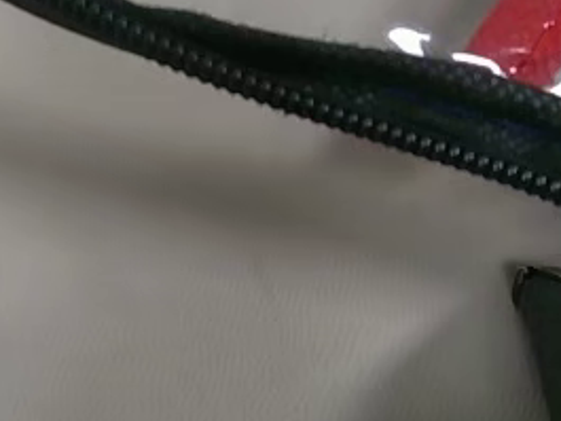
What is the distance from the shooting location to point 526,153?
93mm

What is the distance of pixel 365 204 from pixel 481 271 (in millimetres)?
16

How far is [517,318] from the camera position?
10.0 cm

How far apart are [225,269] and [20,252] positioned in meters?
0.026

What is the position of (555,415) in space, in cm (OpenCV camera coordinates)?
(2.8, 2.1, 8.8)

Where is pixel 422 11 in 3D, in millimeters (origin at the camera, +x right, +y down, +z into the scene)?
(20, -28, 123)

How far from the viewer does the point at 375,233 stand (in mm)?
109

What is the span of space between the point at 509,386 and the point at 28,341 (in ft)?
0.184

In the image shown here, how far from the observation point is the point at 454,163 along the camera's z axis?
0.309ft

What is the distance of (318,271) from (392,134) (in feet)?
0.070

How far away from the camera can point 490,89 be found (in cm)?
9.1

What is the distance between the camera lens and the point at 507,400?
9.8cm

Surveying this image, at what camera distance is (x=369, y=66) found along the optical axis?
9.3cm

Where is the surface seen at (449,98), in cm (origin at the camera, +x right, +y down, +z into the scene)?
(1.8, -1.2, 9.2)

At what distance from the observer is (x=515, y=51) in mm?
106

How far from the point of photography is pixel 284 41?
9.3cm

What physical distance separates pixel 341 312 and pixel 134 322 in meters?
0.025
